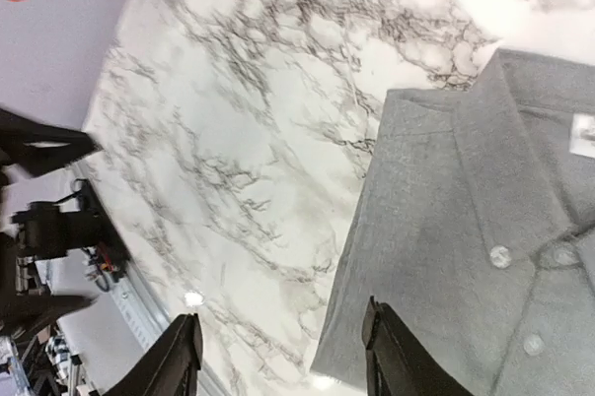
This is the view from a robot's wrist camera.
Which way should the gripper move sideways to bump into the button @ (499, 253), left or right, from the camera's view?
right
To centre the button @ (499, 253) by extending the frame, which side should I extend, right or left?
right
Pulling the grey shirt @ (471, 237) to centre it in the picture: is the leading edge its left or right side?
left
